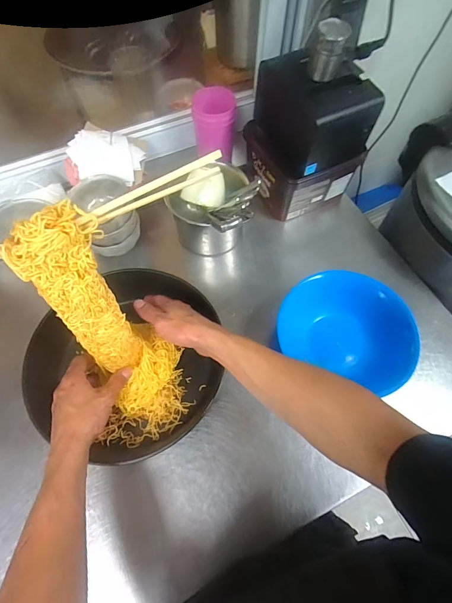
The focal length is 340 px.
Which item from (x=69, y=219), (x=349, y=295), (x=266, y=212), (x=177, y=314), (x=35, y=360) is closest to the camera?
(x=69, y=219)

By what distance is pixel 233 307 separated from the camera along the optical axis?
0.642m

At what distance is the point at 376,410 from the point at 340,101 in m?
0.470

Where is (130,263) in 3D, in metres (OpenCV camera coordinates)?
(-0.200, -0.079, 0.722)

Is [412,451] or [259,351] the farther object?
[259,351]

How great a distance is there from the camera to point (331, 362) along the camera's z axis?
609 millimetres

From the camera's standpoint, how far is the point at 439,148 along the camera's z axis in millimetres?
673

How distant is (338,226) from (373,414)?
0.530m

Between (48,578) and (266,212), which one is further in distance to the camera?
(266,212)

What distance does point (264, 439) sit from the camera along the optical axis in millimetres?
534

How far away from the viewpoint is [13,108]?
1338 millimetres

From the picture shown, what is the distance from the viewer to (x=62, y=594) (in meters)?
0.291

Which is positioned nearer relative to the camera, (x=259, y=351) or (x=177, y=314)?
(x=259, y=351)

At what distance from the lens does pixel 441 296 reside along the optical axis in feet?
2.252

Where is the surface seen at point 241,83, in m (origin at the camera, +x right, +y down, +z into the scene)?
(0.034, -0.483, 0.762)

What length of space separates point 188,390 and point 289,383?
0.222 meters

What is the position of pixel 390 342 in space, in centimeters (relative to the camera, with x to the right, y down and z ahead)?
(26.8, 6.6, 56.2)

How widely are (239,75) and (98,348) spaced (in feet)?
2.200

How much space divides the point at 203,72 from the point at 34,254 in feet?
2.769

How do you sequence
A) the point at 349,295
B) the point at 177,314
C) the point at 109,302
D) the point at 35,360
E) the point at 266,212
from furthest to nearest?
the point at 266,212 → the point at 349,295 → the point at 35,360 → the point at 177,314 → the point at 109,302

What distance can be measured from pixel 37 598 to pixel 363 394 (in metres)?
0.339

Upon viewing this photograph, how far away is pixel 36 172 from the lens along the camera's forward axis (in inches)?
26.26

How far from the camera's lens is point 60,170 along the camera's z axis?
71.4 cm
